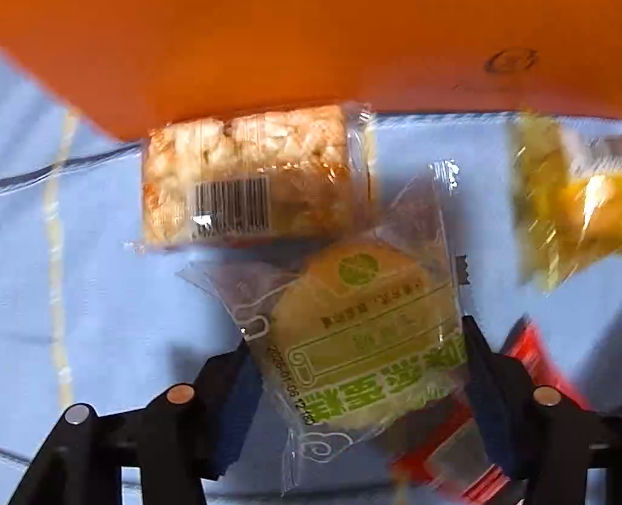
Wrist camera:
### Q: distance between the green-labelled pastry packet at (x=368, y=310) and the orange box at (x=343, y=3)?
Around 8.0 cm.

### Could you check which is nearer to the camera, the green-labelled pastry packet at (x=368, y=310) or the rice-cracker packet at (x=246, y=178)?
The green-labelled pastry packet.

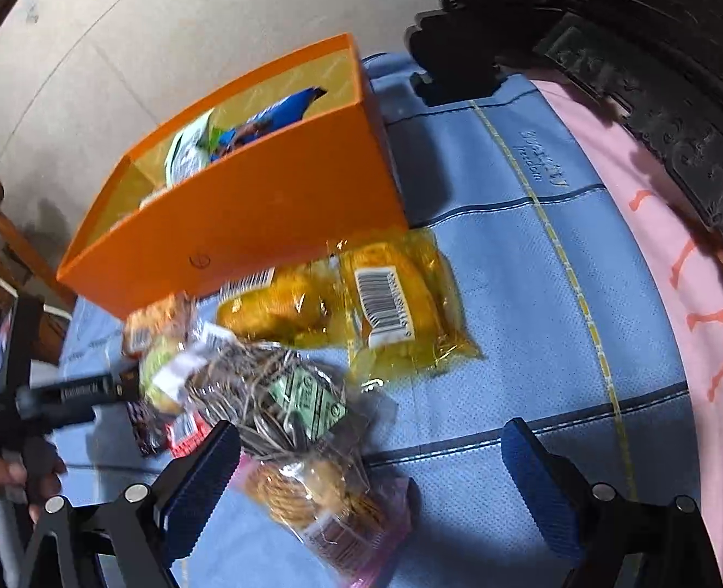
### Q: distance between the orange box at (x=261, y=219) and the yellow packet at (x=397, y=307)?
Around 11.5 cm.

### Could you check which is nearer to the camera, the orange box at (x=261, y=219) or the yellow packet at (x=397, y=307)?
The yellow packet.

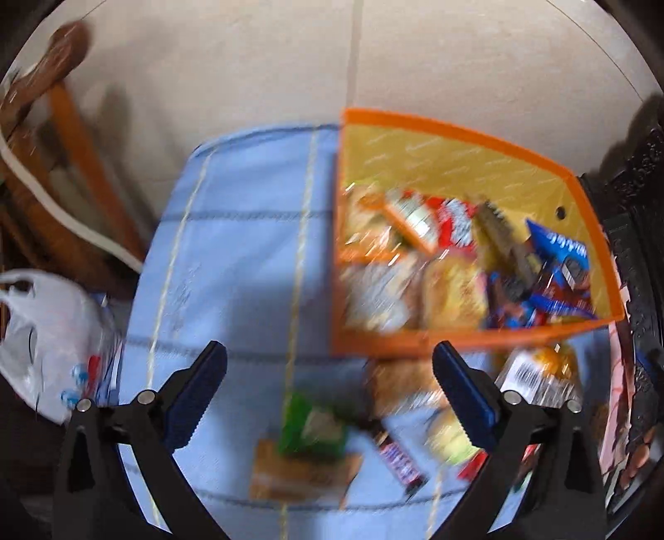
### Q: distance between the dark chocolate bar at (x=398, y=457) and the light blue cloth at (x=240, y=266)?
Around 25.2 cm.

### Could you check which is nearer to the camera, the light blue cloth at (x=240, y=266) or the barcode-labelled pack at (x=535, y=374)?
The barcode-labelled pack.

